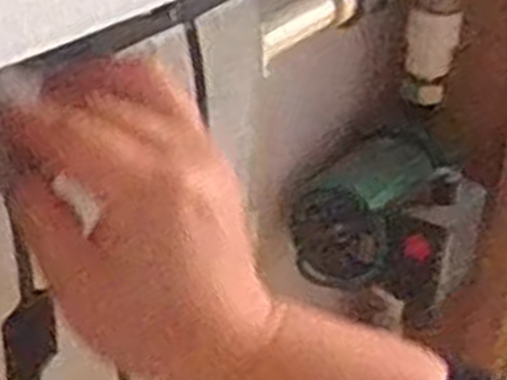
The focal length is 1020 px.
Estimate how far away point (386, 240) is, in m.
0.771
